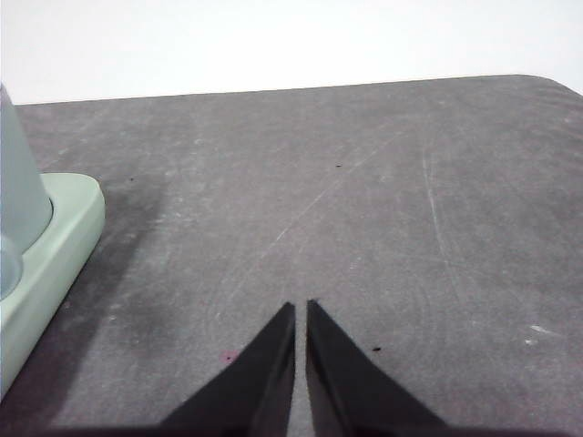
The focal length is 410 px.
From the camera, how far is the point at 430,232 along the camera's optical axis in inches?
13.46

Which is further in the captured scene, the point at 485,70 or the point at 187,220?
the point at 485,70

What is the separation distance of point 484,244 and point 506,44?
18.97 inches

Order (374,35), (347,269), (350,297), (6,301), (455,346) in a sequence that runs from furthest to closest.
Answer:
1. (374,35)
2. (347,269)
3. (350,297)
4. (455,346)
5. (6,301)

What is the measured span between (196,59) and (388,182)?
1.355 ft

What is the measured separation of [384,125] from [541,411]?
0.392 m

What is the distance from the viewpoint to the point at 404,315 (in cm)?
27.0

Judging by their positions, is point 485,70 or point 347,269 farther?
point 485,70

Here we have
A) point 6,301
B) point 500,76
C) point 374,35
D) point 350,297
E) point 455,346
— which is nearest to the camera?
point 6,301

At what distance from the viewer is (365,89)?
66.8 centimetres

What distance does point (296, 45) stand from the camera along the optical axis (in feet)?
2.131

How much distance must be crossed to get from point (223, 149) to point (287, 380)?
1.385 ft

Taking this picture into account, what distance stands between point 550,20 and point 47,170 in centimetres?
74.3

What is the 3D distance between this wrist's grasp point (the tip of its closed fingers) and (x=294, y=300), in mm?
164

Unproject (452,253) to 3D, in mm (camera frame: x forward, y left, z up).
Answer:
(318, -119, -28)

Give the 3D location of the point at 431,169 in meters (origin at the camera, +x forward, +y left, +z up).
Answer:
(0.431, -0.139, 0.050)

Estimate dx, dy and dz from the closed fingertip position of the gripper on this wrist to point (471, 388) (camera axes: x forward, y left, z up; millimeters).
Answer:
(102, -93, -64)

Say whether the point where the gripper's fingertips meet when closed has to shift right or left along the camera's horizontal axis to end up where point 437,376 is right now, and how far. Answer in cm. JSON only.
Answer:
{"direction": "right", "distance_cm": 7.7}

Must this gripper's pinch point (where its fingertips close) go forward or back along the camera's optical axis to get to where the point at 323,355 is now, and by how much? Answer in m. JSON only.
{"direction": "back", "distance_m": 0.035}

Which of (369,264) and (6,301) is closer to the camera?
(6,301)

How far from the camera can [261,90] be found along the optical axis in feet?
2.249

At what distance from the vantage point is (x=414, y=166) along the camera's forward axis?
17.32 inches

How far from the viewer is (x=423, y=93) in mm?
638

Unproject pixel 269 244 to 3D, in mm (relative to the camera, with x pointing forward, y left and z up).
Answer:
(338, 25, -23)

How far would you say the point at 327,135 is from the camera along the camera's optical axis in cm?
51.8

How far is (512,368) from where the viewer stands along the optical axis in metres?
0.235

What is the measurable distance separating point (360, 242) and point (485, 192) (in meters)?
0.144
